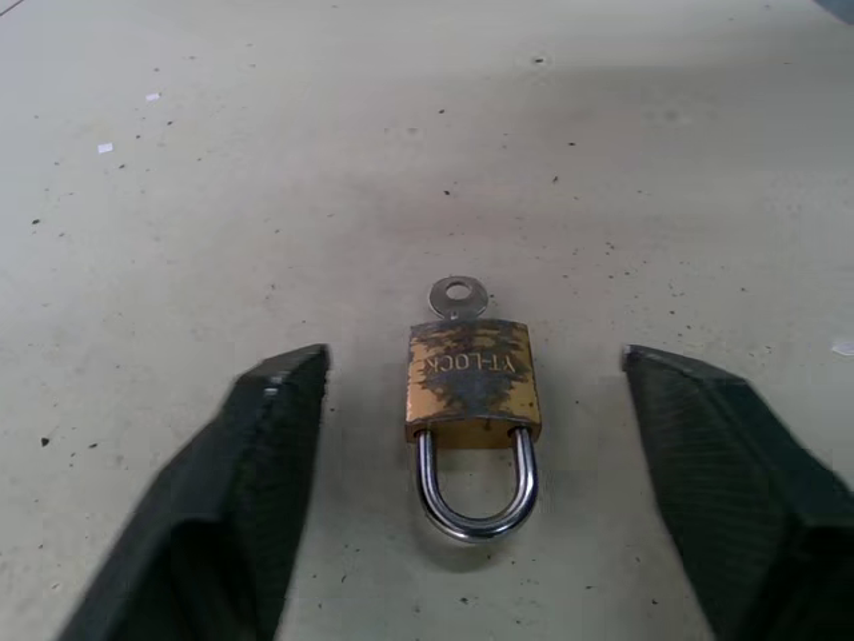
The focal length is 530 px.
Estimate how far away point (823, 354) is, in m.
0.106
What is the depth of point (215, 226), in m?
0.138
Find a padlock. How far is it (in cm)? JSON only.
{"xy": [473, 399], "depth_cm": 9.0}
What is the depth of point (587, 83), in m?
0.184
